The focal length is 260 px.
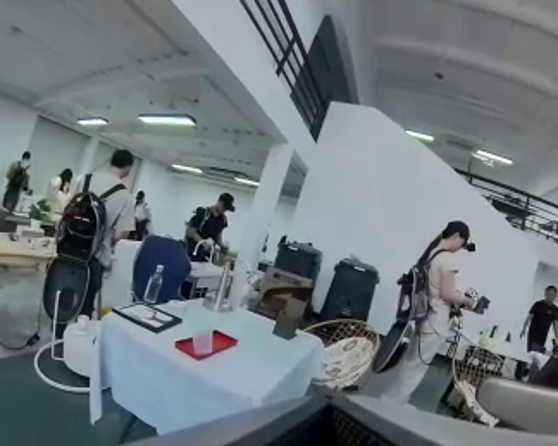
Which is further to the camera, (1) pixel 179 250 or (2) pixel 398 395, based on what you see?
(1) pixel 179 250

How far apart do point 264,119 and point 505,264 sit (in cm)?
372.5

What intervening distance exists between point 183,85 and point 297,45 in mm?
1540

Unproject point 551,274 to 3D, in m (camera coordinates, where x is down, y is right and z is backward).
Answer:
(0.756, 4.994, -3.161)

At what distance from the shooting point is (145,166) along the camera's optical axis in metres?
6.69

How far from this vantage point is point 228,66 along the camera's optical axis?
2146 mm

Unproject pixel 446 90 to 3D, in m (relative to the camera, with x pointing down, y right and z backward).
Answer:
(-3.215, 3.674, -5.018)

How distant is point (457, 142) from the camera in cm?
612.2

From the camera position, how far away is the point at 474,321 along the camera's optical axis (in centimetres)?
277.0

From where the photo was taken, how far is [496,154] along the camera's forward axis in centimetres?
565.0

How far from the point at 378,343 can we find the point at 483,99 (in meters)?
6.41

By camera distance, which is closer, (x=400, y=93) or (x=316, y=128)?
(x=316, y=128)

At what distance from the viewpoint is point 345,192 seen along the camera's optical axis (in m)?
3.83

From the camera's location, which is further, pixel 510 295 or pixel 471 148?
pixel 471 148

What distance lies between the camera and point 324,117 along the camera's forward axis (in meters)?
4.57

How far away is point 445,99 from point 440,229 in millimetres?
4122

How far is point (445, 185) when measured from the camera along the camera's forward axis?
3.29m
